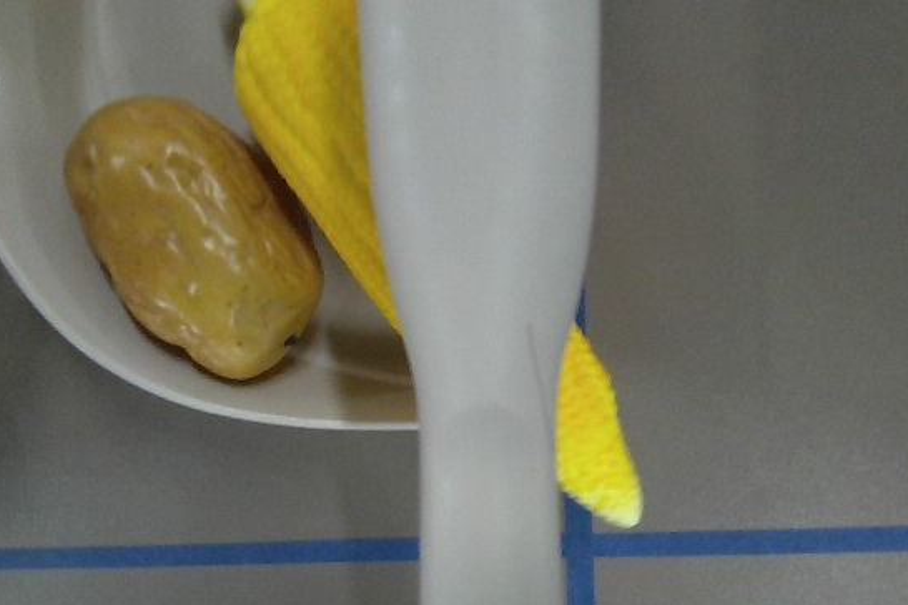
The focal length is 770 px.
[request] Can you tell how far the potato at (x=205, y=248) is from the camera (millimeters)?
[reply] 223 millimeters
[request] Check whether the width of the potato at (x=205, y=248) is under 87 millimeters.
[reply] Yes
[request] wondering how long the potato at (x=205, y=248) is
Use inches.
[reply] 3.5 inches
